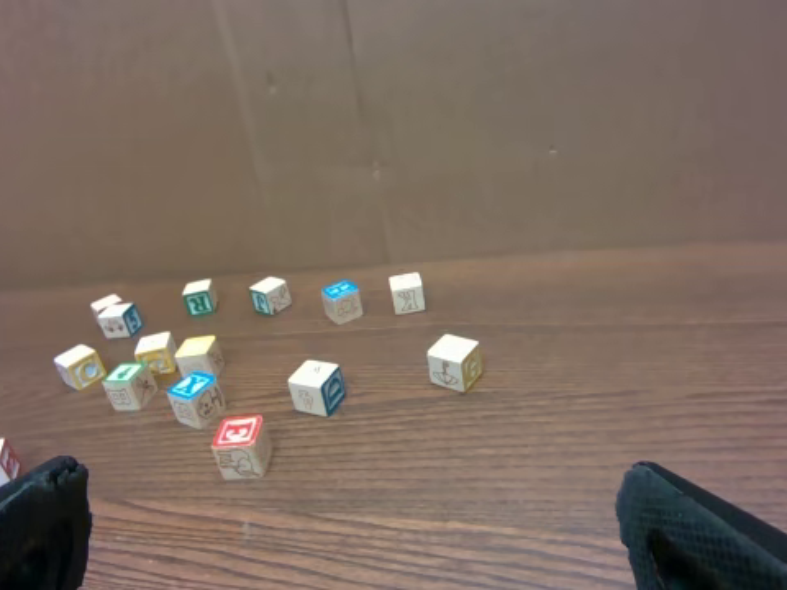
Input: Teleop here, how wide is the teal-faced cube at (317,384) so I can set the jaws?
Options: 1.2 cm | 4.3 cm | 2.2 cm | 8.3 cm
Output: 4.3 cm
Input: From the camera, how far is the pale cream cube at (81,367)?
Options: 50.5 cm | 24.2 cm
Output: 50.5 cm
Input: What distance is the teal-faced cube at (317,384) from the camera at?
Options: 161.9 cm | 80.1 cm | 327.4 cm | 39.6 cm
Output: 39.6 cm
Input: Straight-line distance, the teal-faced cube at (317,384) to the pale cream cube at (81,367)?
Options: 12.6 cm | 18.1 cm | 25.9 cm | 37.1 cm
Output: 25.9 cm
